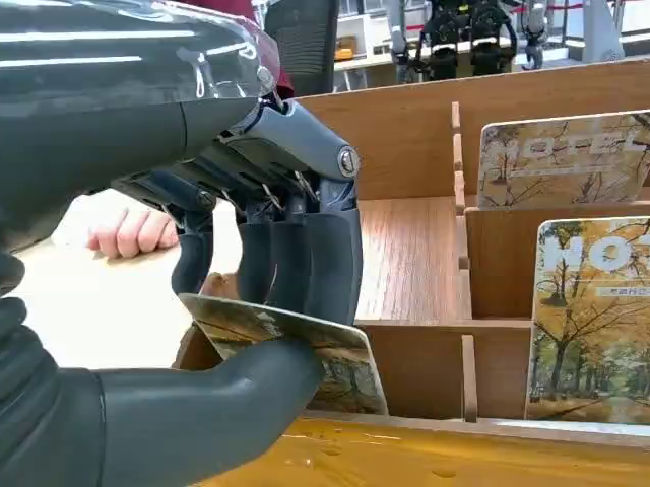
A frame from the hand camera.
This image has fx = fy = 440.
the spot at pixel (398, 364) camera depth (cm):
14.6
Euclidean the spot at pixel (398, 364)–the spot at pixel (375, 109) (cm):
13.5
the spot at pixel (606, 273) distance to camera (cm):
11.6
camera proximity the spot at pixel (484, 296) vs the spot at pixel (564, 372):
spot at pixel (564, 372)
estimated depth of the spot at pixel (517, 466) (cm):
11.5
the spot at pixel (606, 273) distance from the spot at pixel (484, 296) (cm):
6.9
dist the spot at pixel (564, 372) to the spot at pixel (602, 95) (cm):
13.9
